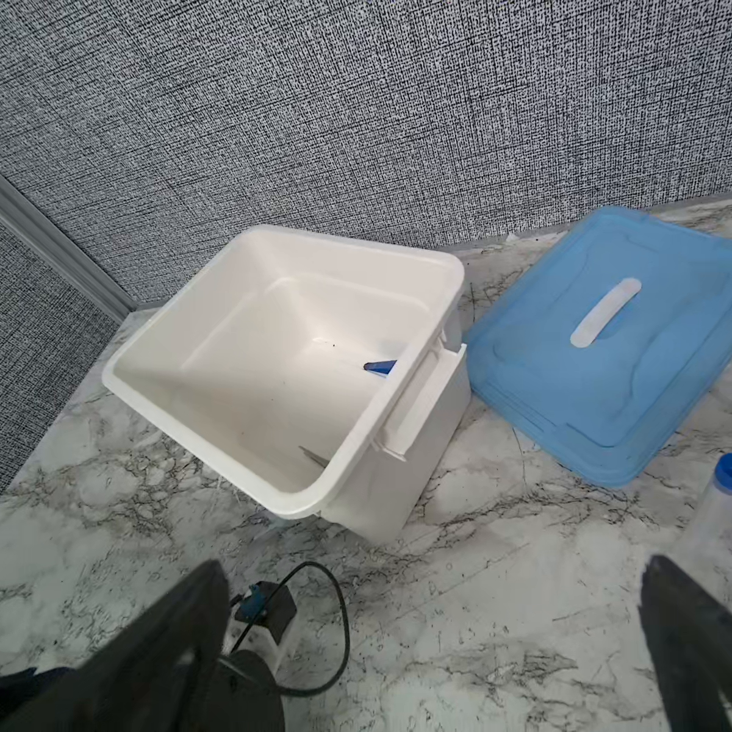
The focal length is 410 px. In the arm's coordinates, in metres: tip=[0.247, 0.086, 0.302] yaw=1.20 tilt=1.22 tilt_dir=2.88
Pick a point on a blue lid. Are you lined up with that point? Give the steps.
Blue lid: pixel (600, 398)
Where the gripper would land if it went straight down: (535, 695)
Error right in the picture ≈ 0.107 m
Error up in the picture ≈ 0.218 m
Picture right, in the arm's axes = (cos(yaw), sin(yaw)) = (cos(1.20), sin(1.20)) = (0.362, 0.932)
Picture up, in the arm's axes = (-sin(yaw), cos(yaw)) = (-0.932, 0.362)
Move = error right · picture right + error up · picture up = 0.107 · (0.362, 0.932) + 0.218 · (-0.932, 0.362) = (-0.164, 0.179) m
Target = tip + move = (0.247, 0.086) + (-0.164, 0.179) = (0.083, 0.265) m
Distance to move = √((-0.164)² + 0.179²) = 0.243 m
Lined up (within 0.02 m)? 0.243 ≥ 0.02, so no
